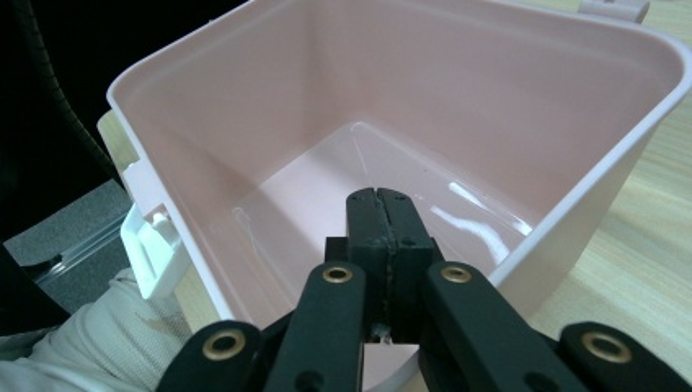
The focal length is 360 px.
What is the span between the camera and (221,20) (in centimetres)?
21.3

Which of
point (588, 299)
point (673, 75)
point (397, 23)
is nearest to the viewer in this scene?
point (673, 75)

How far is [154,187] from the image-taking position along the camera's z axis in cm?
12.8

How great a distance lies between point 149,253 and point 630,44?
0.19 meters

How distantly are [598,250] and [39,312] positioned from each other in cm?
53.1

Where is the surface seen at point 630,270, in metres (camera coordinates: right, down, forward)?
(0.155, 0.041, 0.191)

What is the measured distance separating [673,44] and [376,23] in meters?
0.15

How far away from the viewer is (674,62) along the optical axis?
11.1cm

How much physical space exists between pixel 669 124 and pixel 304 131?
26.2cm

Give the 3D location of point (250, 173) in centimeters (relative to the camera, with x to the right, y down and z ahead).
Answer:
(-7.6, -1.7, 28.5)

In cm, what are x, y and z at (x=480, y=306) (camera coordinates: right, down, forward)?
(2.3, 1.9, 6.1)

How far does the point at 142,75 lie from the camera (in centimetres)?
20.4

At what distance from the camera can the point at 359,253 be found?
79mm

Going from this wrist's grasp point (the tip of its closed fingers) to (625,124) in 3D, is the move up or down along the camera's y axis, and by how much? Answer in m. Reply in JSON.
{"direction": "up", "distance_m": 0.034}

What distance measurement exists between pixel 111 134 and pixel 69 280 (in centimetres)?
98.1

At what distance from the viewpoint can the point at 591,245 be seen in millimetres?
204

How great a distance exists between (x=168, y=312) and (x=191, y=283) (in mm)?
102

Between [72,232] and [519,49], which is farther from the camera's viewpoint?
[72,232]

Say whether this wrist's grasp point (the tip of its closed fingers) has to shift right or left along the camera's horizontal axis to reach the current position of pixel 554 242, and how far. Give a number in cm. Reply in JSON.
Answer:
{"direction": "right", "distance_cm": 4.4}

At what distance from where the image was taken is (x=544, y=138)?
17.5cm

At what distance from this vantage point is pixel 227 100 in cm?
24.1

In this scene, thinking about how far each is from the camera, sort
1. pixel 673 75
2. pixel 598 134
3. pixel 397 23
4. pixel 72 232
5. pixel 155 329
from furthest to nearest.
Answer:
1. pixel 72 232
2. pixel 155 329
3. pixel 397 23
4. pixel 598 134
5. pixel 673 75

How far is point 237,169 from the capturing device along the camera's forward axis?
0.903ft

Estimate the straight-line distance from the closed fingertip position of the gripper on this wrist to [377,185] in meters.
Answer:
0.16

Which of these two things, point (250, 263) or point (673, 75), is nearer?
point (673, 75)

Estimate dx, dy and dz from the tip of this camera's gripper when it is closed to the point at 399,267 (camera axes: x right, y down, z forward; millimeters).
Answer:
(3, 9, -35)

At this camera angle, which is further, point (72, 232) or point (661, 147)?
point (72, 232)
